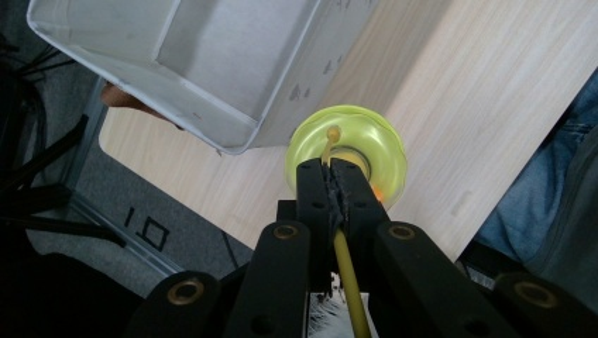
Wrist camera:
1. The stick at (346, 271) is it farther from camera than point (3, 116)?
no
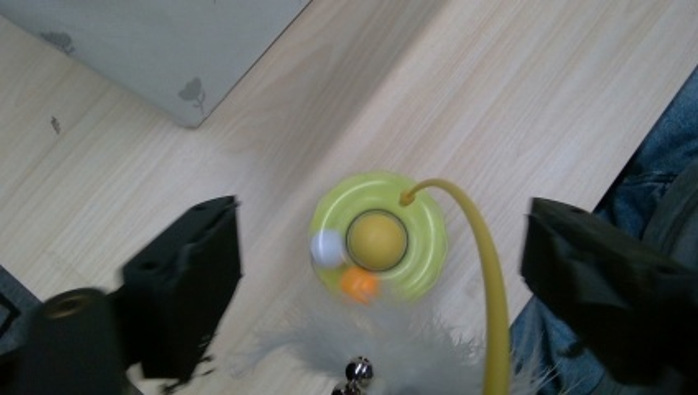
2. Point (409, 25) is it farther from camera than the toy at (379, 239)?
yes
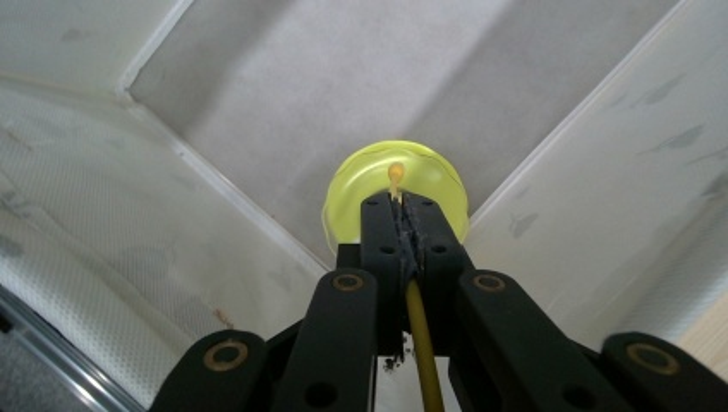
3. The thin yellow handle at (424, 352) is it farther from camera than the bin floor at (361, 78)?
no
